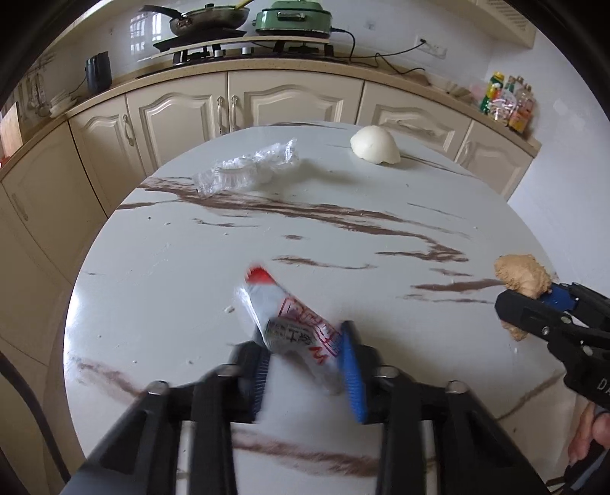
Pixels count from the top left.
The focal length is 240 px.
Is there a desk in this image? yes
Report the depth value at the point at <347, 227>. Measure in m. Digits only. 0.183
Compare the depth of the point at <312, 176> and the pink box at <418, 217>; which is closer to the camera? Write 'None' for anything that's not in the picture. None
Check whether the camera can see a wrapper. yes
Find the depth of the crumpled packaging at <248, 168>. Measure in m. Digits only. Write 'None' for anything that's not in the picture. 0.175
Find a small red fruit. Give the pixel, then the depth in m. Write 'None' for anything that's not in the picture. None
